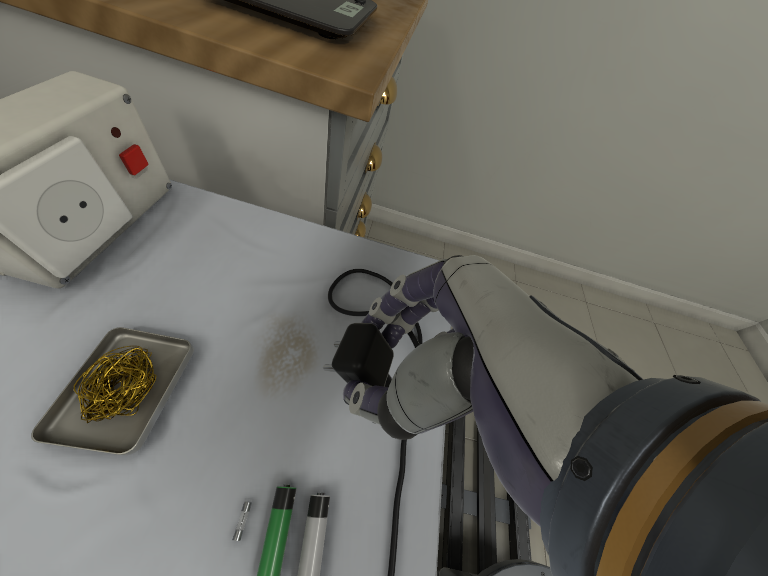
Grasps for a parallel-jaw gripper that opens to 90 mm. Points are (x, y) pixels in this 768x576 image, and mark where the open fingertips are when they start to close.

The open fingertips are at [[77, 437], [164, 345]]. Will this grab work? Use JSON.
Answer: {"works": true}

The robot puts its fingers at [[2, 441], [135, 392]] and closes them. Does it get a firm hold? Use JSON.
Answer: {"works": false, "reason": "finger_hits_object"}

